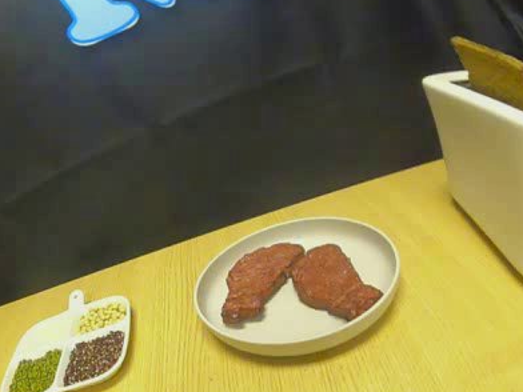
<question>Say the depth of pixel (113, 228). Use centimetres.</question>
<answer>60.5 cm</answer>
<question>Say the depth of the round plate at (296, 329). Use centimetres.</question>
<answer>36.0 cm</answer>
<question>Say the depth of pixel (123, 66). Use centimetres.</question>
<answer>55.8 cm</answer>
